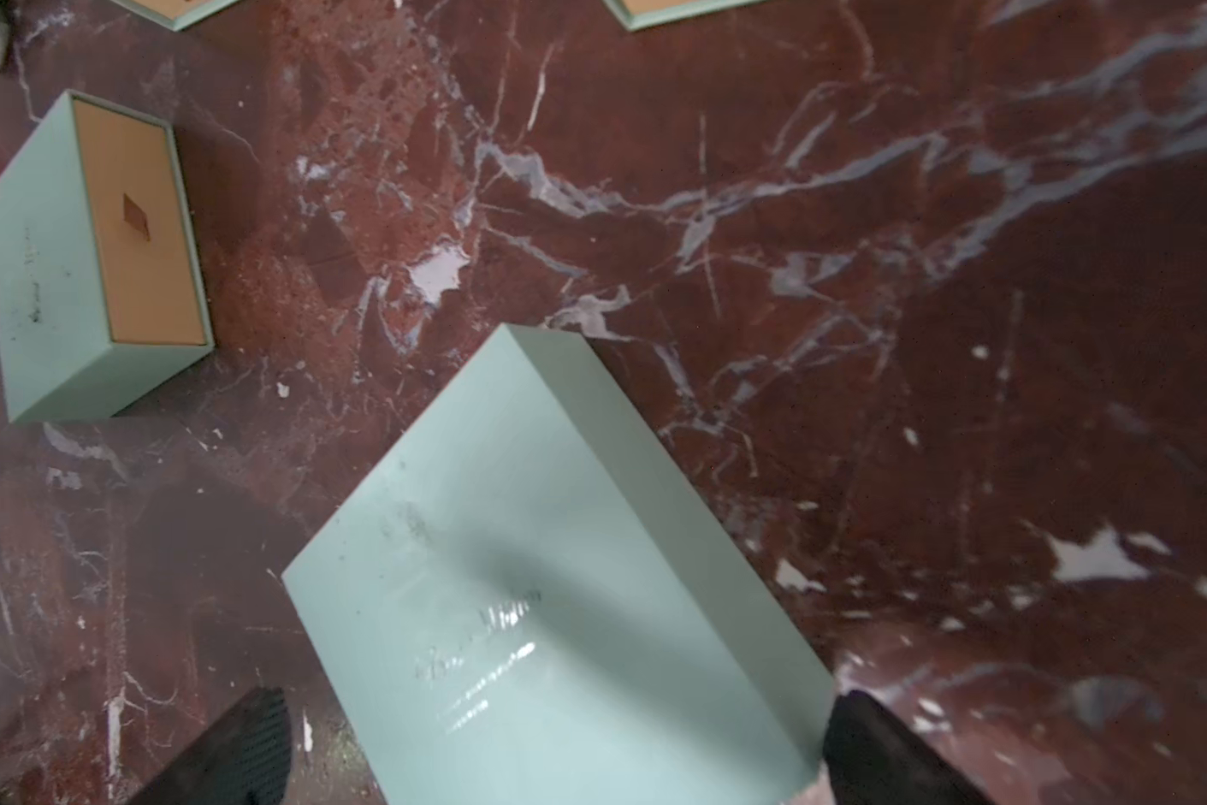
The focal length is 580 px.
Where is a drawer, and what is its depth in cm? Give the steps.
Position in the image: (145, 258)
Edge pixels: (120, 113), (159, 344)
Apparent span = √((159 - 120)² + (344 - 113)²) = 234 px
True span ≈ 8.6 cm
Distance = focal length · true span / apparent span = 580 · 8.6 / 234 = 21.3 cm
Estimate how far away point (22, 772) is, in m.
0.323
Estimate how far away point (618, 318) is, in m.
0.143
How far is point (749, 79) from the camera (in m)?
0.127
